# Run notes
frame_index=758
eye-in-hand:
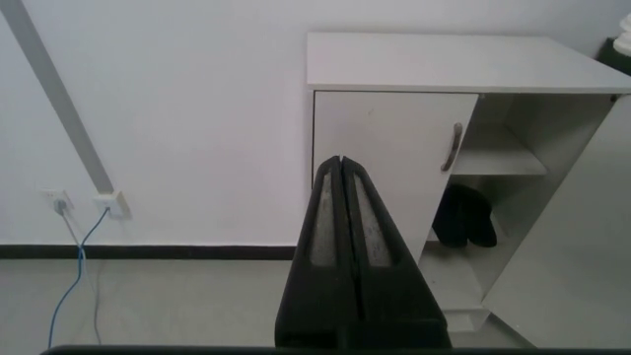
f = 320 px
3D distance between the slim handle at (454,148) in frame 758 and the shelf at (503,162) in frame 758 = 252 millimetres
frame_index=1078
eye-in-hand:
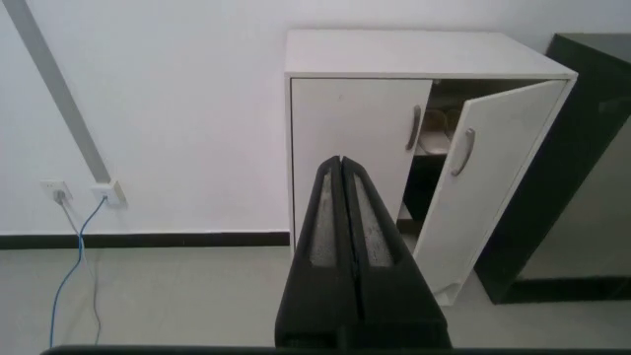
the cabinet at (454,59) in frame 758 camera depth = 558 millimetres
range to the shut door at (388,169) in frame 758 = 571 millimetres
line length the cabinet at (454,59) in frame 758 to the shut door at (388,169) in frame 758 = 220 millimetres
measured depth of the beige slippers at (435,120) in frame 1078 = 830 millimetres
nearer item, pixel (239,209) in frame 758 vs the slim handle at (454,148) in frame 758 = The slim handle at (454,148) in frame 758
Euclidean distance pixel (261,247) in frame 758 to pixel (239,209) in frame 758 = 190 millimetres
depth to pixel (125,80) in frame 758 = 753 millimetres
